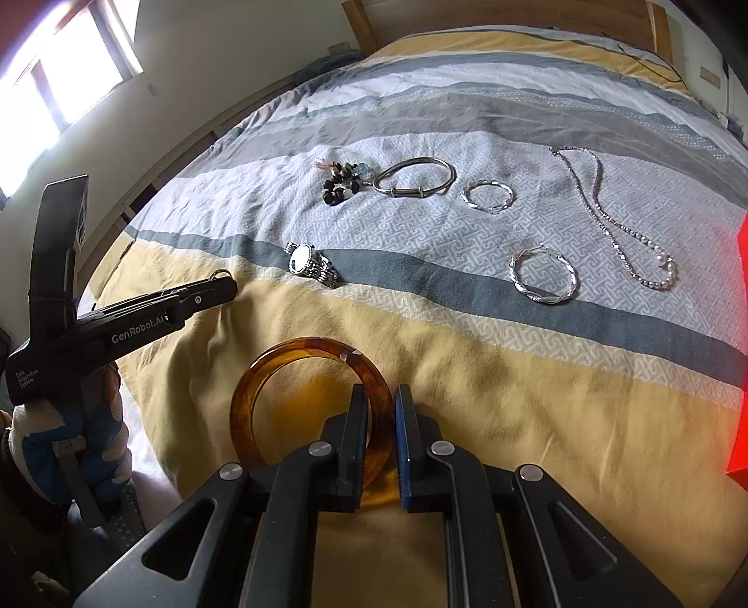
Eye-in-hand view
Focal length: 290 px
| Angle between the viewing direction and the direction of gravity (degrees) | 40 |
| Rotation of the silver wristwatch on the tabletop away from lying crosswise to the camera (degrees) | 51 |
